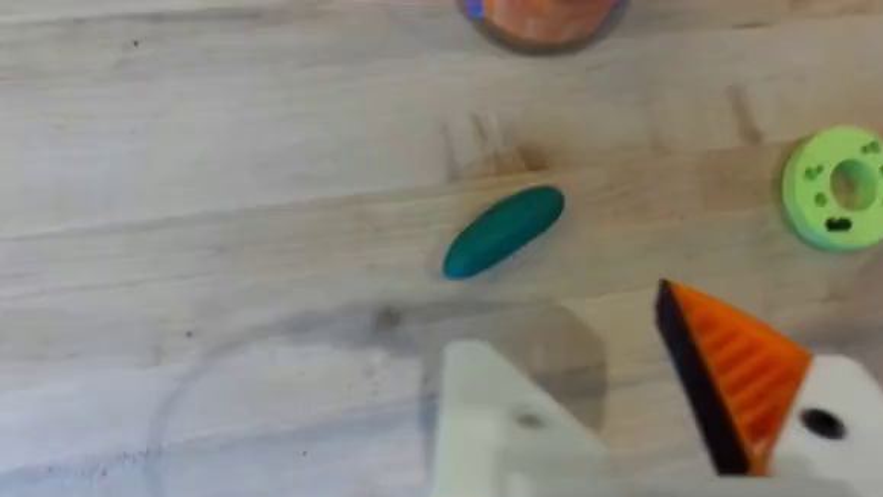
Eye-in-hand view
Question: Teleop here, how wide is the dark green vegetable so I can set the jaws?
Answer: 0.032 meters

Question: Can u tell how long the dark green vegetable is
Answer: 0.092 meters

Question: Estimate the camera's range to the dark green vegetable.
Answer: 0.352 meters

